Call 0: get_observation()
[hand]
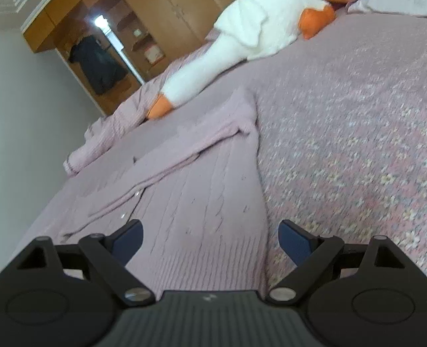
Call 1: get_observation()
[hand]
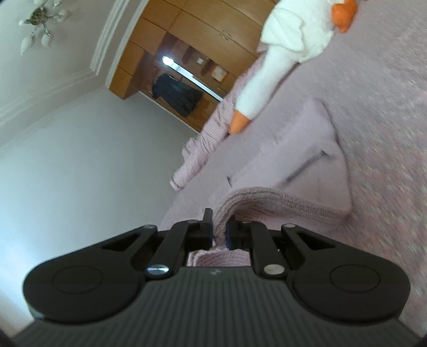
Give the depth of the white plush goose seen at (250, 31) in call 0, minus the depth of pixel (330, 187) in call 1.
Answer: 23 inches
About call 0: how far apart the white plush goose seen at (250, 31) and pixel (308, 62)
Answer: ~17 inches
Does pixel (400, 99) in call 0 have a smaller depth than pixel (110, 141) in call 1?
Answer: yes
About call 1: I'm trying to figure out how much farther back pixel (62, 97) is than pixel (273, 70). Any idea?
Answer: ~57 inches
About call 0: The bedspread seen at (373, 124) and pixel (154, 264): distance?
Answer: ~11 inches
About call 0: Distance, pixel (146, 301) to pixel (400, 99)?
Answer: ~12 inches
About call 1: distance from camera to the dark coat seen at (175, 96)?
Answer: ~128 inches
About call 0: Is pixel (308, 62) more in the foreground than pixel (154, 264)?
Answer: no
